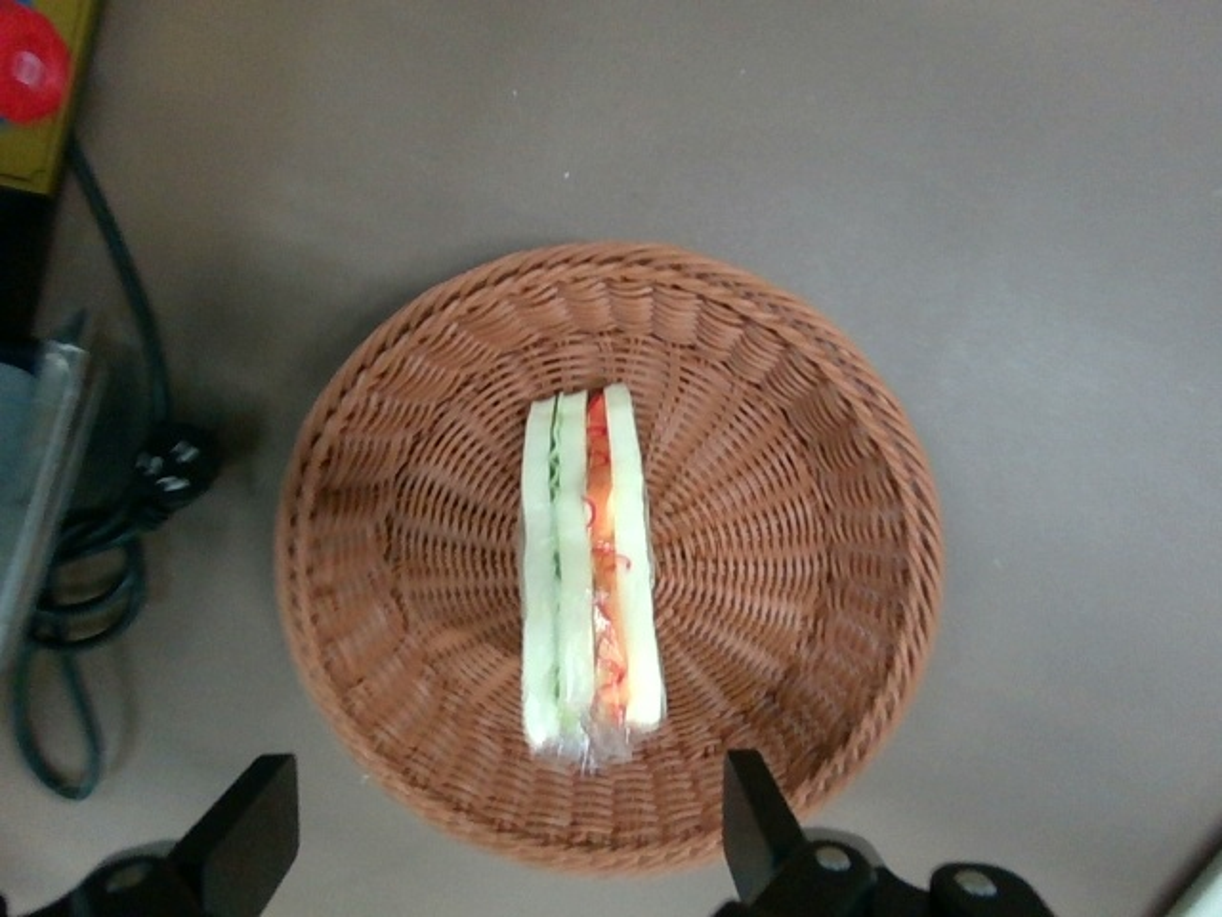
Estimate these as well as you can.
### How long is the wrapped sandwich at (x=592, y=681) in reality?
6.0 inches

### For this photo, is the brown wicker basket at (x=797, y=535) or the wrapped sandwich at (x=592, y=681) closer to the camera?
The wrapped sandwich

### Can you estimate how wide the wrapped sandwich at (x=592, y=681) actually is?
1.9 inches

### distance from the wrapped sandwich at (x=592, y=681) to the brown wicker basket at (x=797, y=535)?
5.6 inches

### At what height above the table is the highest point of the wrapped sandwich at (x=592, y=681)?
5.1 inches

